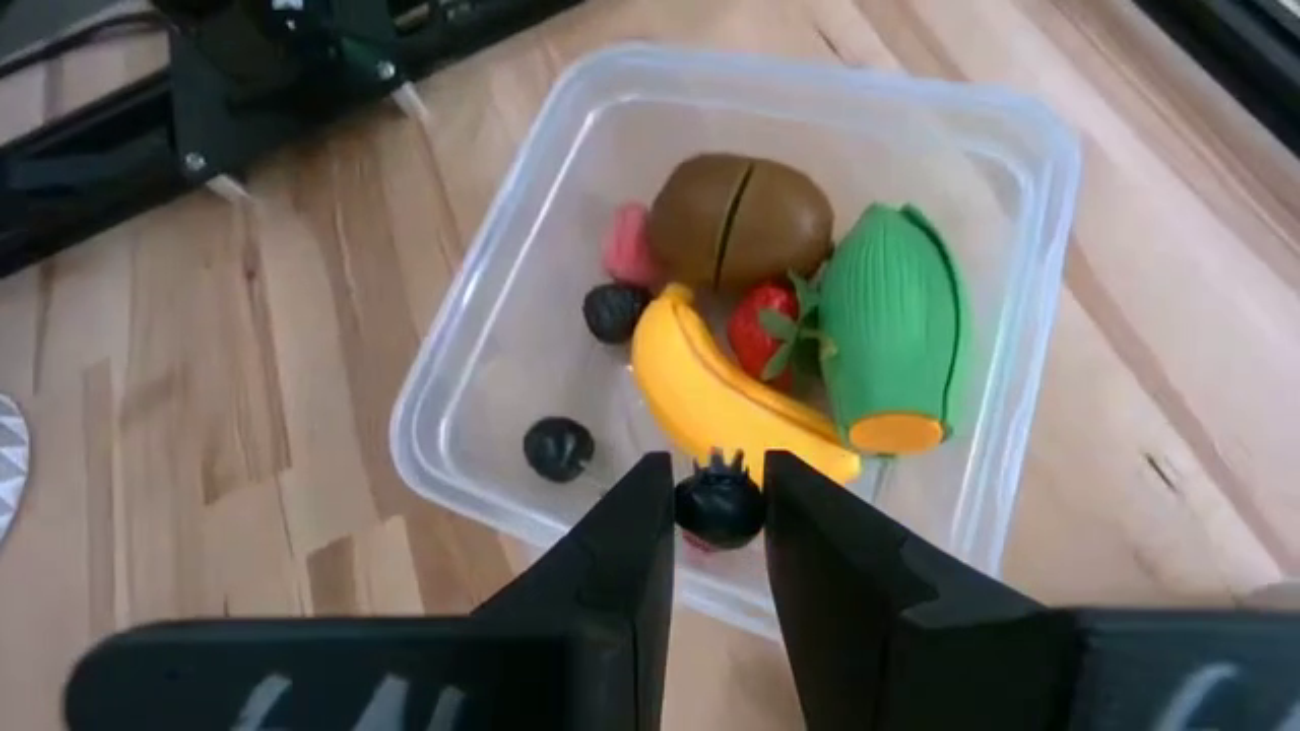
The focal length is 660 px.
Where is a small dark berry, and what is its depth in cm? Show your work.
Pixel: (616, 303)
Endpoints: (597, 337), (624, 285)
Size in the image = sqrt((624 - 597)^2 + (337 - 285)^2) = 59 px
Real size ≈ 2.2 cm
Distance = focal length * real size / size in the image = 660 * 2.2 / 59 = 24.6 cm
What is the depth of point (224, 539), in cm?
27.1
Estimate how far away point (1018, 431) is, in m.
0.215
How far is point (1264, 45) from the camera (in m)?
0.240
